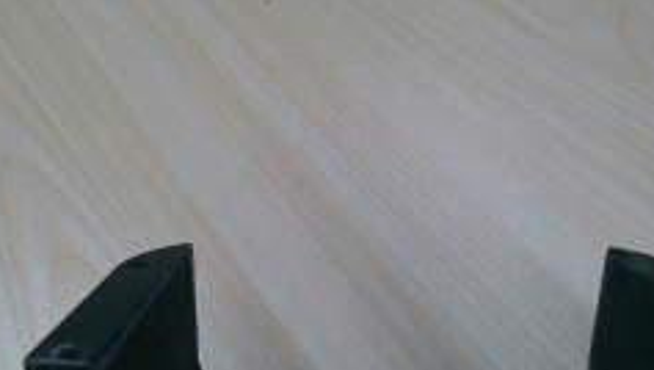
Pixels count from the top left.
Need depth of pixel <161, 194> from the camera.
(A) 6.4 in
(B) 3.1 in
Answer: (A) 6.4 in
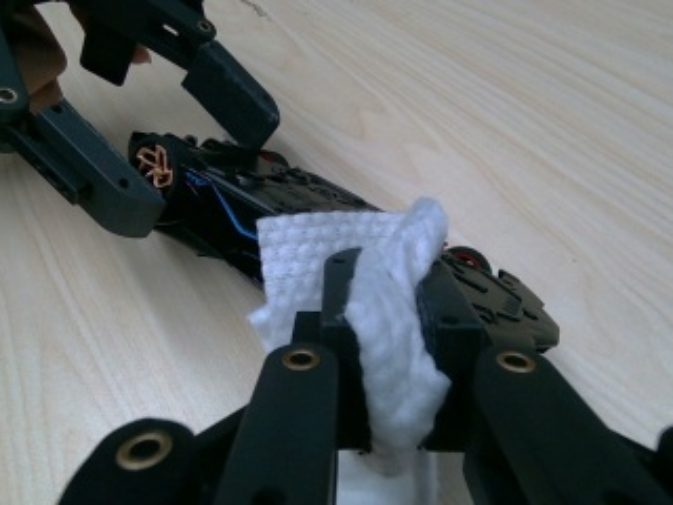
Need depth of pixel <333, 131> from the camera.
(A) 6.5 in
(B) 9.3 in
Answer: (B) 9.3 in
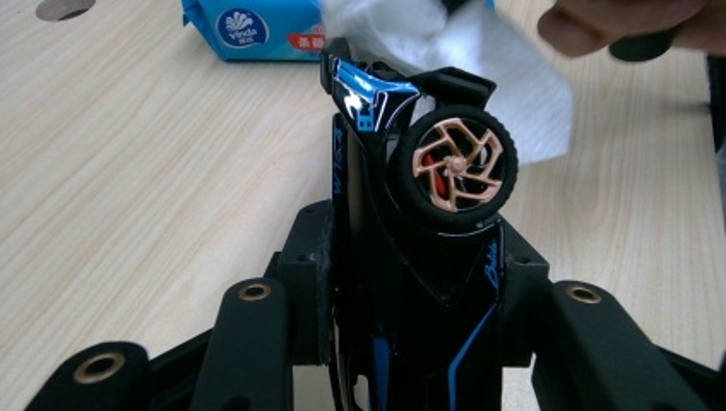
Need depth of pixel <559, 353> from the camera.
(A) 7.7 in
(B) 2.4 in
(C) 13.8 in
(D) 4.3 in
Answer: (B) 2.4 in
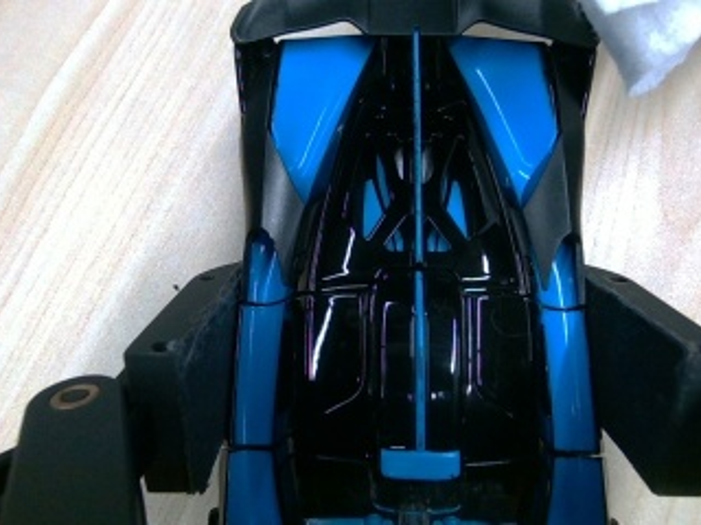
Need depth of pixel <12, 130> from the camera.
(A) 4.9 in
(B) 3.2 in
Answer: (A) 4.9 in
